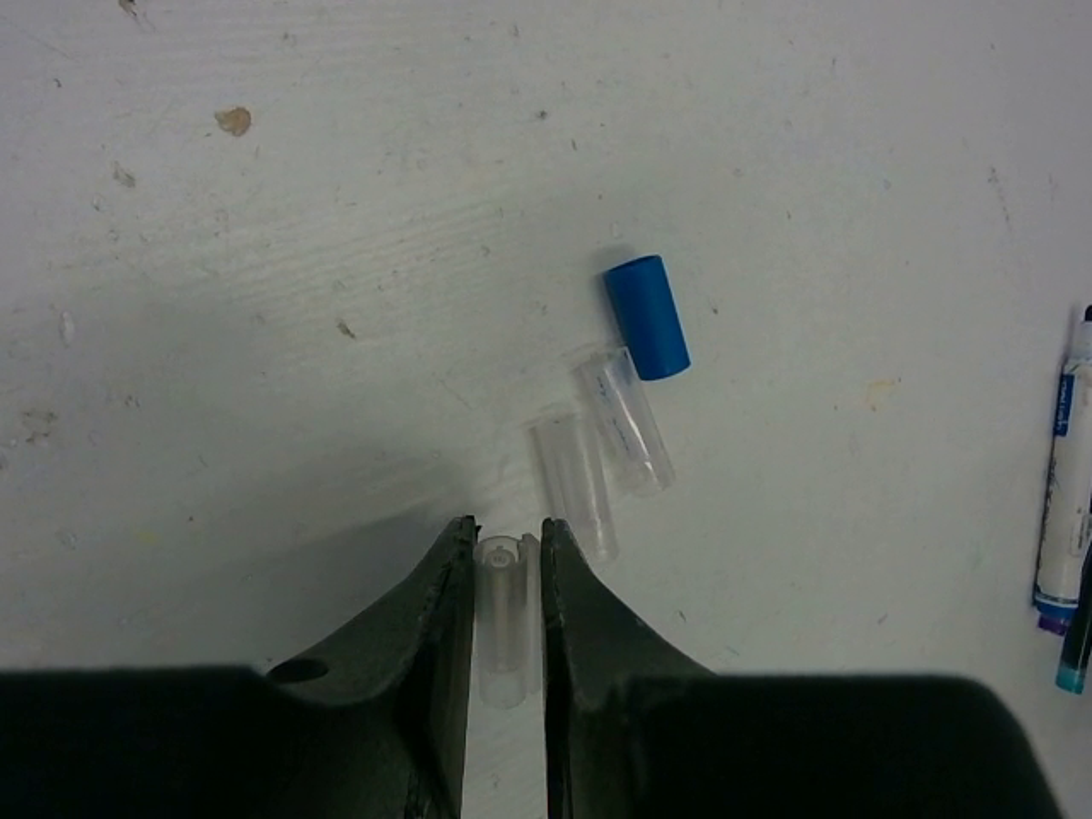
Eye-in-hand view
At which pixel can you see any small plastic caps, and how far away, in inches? (623,420), 7.3 inches
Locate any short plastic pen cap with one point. (647,314)
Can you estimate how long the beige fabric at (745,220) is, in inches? I'd need a view that shows the beige fabric, and this one doesn't.
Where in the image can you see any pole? I can't see the pole here.
